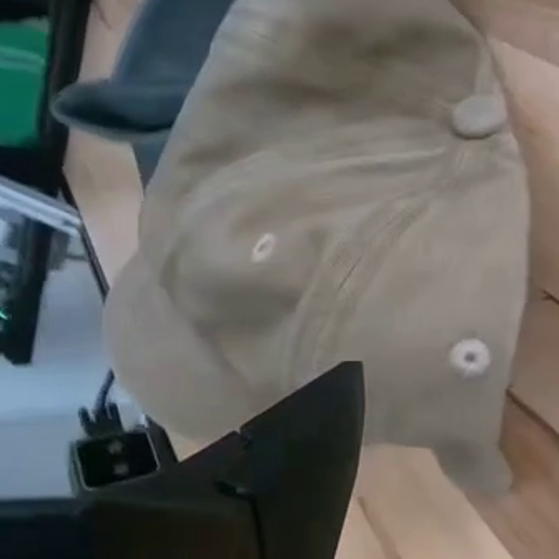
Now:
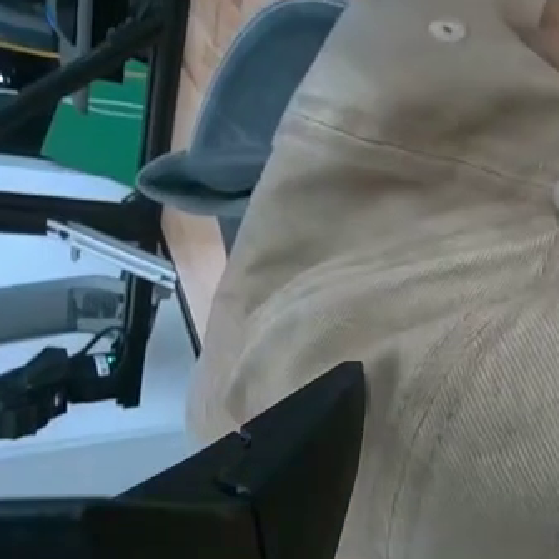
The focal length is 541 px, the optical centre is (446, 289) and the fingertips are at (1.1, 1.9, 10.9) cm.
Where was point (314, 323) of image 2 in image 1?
[247, 200]
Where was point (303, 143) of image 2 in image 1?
[238, 50]
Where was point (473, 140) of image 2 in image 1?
[386, 61]
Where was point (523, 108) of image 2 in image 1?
[429, 39]
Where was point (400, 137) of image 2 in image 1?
[324, 52]
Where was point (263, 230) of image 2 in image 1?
[197, 125]
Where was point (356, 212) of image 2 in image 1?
[282, 116]
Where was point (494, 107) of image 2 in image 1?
[405, 34]
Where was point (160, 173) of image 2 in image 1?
[79, 100]
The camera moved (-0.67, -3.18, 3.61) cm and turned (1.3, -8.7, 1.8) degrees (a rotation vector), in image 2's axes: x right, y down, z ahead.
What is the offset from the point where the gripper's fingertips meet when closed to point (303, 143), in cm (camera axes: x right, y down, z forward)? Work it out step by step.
Match in image 1: (238, 50)
Lens distortion: small
Without the rotation = (238, 50) rotated by (-1.3, 8.7, -1.8) degrees = (323, 80)
Parallax in y = 80 − 143 = -63 px
Pixels from centre = 80 − 289 = -209 px
Depth = (focal length × move down − pixels from centre × move ahead) ÷ parallax = (541 × (-3.18) − (-209) × 3.61) ÷ (-63) = (-1720.38 − (-754.49)) ÷ (-63) = -965.89 ÷ (-63) = 15.3 cm
Right of the camera = (x − centre x) × depth ÷ focal length = (303 − 446) × 15.3 ÷ 541 = -4.0 cm
Down from the camera = (y − centre y) × depth ÷ focal length = (143 − 289) × 15.3 ÷ 541 = -4.1 cm
Offset = (right, down, depth) − fingertips = (-4.0, -4.1, 15.3) − (1.1, 1.9, 10.9) = (-5.1, -6.0, 4.4) cm
If I closed now, would that point be between the fingertips? no
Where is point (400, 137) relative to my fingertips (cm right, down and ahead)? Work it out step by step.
Match in image 1: (324, 52)
Lens distortion: small
Without the rotation = (324, 52) rotated by (-1.3, 8.7, -1.8) degrees = (402, 74)
Parallax in y = 74 − 137 = -63 px
Pixels from centre = 74 − 289 = -215 px
Depth = (focal length × move down − pixels from centre × move ahead) ÷ parallax = (541 × (-3.18) − (-215) × 3.61) ÷ (-63) = (-1720.38 − (-776.15)) ÷ (-63) = -944.23 ÷ (-63) = 15.0 cm
Right of the camera = (x − centre x) × depth ÷ focal length = (400 − 446) × 15.0 ÷ 541 = -1.3 cm
Down from the camera = (y − centre y) × depth ÷ focal length = (137 − 289) × 15.0 ÷ 541 = -4.2 cm
Offset = (right, down, depth) − fingertips = (-1.3, -4.2, 15.0) − (1.1, 1.9, 10.9) = (-2.4, -6.1, 4.1) cm
If I closed now, would that point be between the fingertips? no
